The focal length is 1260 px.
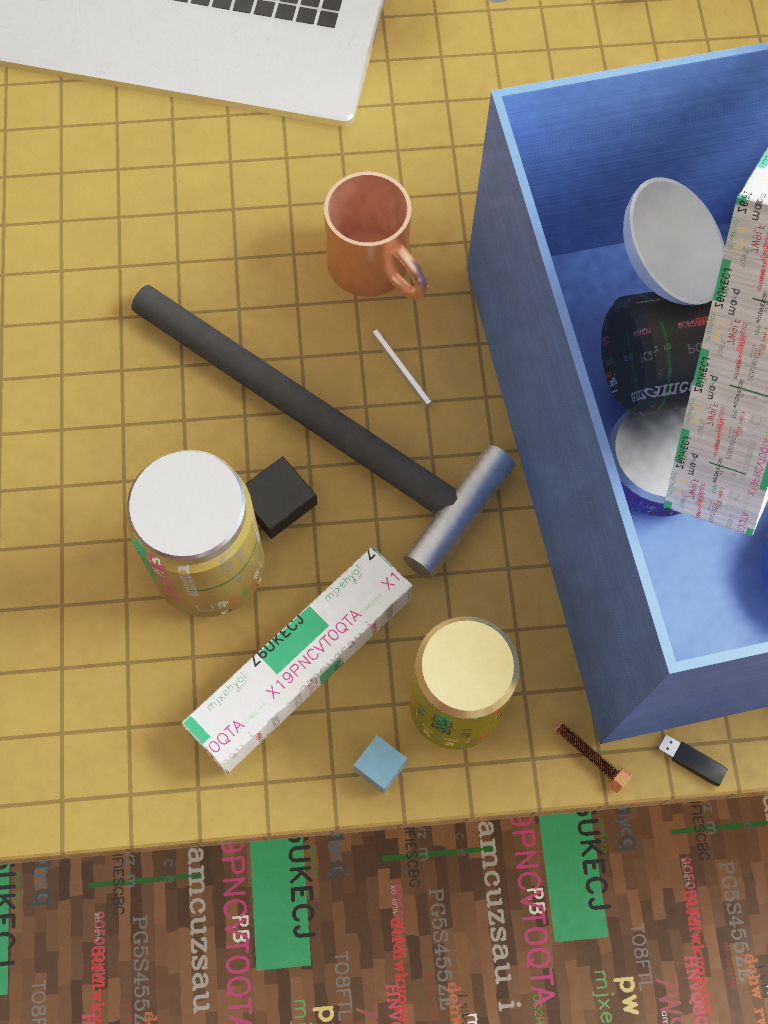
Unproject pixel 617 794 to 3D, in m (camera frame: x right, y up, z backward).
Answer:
(0.165, -0.199, -0.888)

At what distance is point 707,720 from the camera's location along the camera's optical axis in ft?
2.977

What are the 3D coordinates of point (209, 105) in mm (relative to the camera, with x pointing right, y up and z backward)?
(-151, 351, -1089)

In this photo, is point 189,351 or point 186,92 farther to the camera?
point 186,92

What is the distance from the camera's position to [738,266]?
0.626 meters

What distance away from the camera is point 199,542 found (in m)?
0.811

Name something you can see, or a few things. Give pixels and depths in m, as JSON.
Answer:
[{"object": "bowl", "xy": [673, 242], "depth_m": 0.916}, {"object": "cube", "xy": [380, 764], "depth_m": 0.867}]

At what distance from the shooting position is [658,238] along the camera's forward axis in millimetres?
908

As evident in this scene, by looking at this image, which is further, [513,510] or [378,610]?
[513,510]

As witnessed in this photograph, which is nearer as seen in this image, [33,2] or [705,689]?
[705,689]

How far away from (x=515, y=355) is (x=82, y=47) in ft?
1.615

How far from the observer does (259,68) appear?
3.571 feet

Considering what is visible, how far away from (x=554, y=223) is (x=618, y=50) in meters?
0.232

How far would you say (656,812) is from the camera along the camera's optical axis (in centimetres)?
165.1

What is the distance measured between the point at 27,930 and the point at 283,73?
1098 mm

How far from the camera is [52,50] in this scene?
1.093 metres

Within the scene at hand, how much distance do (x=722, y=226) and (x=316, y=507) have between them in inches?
16.41

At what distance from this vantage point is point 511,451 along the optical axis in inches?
38.54
